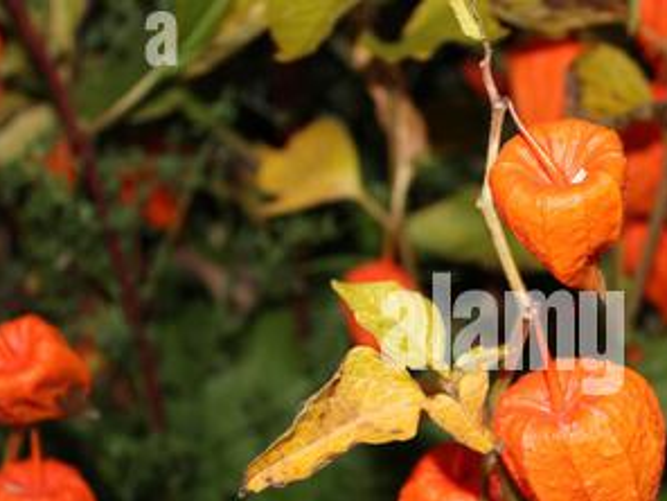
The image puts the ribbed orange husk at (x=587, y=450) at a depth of 61.6 cm.
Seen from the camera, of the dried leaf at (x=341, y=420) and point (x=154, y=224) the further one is point (x=154, y=224).
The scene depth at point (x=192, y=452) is 98.8 cm.
